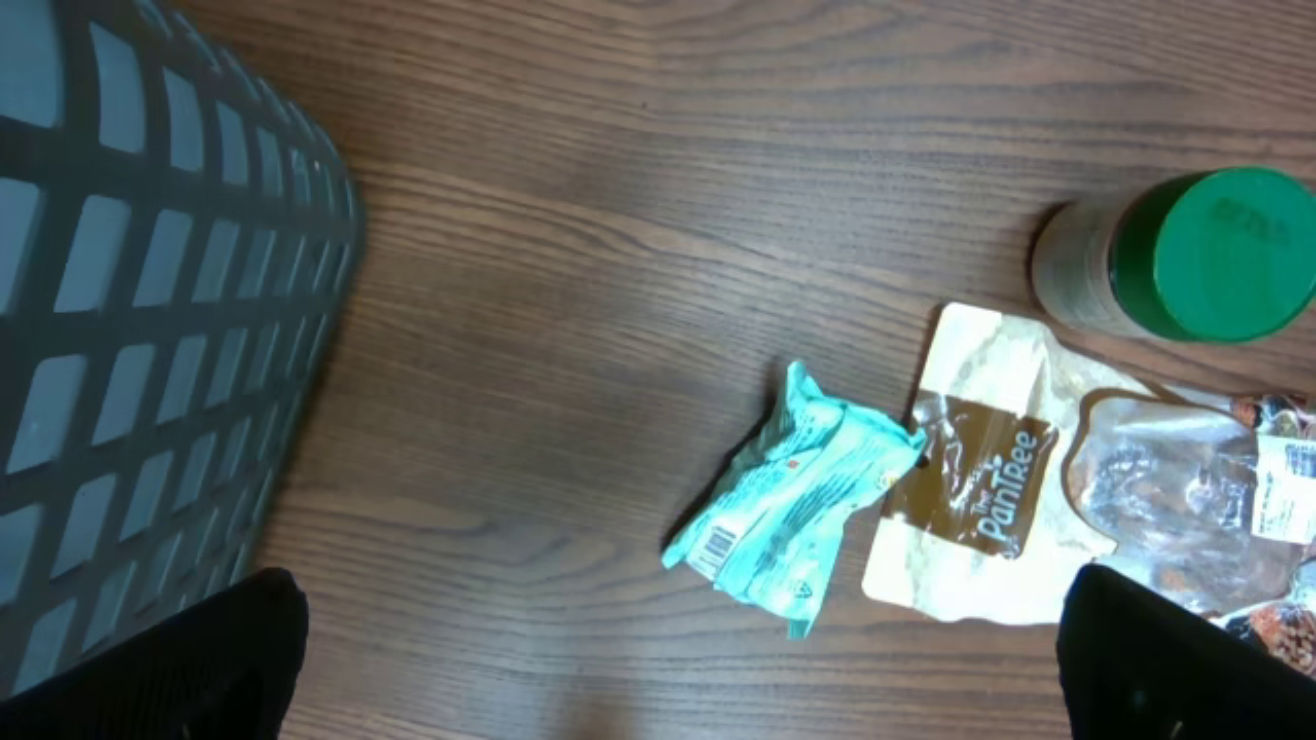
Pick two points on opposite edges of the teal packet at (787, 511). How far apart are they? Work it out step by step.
Actual size ≈ 11.2 cm
Edge pixels: (733, 597), (855, 404)
Size in the image = √((855 − 733)² + (597 − 404)²) = 228 px
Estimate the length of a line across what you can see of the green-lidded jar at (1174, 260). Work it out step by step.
Actual size ≈ 6.0 cm
Edge pixels: (1174, 179), (1174, 338)
Size in the image = 338 − 179 = 159 px
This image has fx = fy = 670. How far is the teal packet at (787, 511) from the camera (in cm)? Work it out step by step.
Depth = focal length × actual size ÷ size in the image = 670 × 11.2 ÷ 228 = 32.9 cm
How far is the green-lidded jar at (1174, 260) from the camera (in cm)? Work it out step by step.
Depth = focal length × actual size ÷ size in the image = 670 × 6.0 ÷ 159 = 25.3 cm
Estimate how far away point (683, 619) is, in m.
0.350
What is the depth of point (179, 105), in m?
0.156
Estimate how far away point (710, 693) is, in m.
0.356
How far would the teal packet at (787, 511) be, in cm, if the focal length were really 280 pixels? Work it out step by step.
Depth = focal length × actual size ÷ size in the image = 280 × 11.2 ÷ 228 = 13.8 cm
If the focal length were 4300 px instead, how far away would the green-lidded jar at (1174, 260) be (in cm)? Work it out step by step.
Depth = focal length × actual size ÷ size in the image = 4300 × 6.0 ÷ 159 = 162.3 cm
